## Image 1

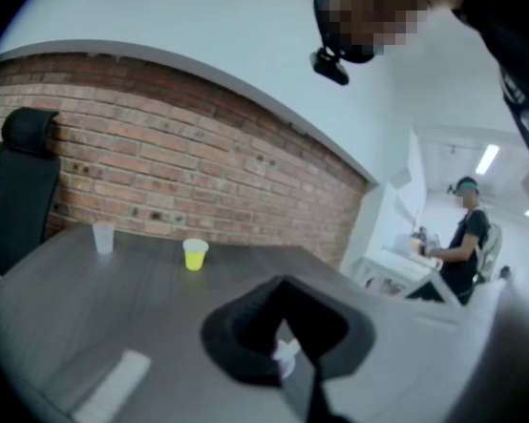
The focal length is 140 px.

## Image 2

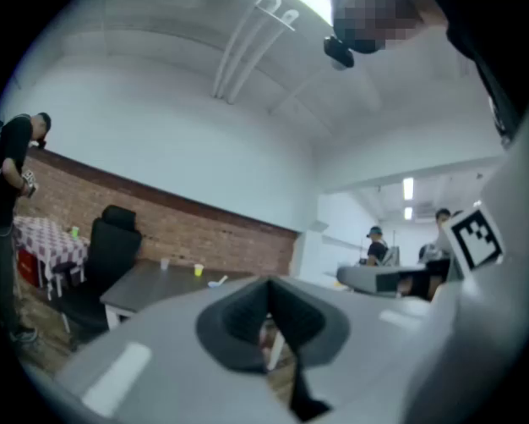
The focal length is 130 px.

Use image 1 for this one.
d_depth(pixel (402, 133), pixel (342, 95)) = 242 millimeters
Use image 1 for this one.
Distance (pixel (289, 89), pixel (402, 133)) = 1181 millimeters
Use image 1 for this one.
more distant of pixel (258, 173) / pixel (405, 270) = pixel (405, 270)
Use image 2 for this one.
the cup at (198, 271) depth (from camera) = 969 millimeters
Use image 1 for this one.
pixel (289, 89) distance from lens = 468 millimeters
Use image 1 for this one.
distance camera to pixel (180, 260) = 440 millimeters
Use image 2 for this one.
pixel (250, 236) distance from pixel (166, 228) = 899 millimeters
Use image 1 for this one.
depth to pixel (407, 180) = 965 millimeters
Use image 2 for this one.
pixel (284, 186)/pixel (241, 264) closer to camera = pixel (241, 264)
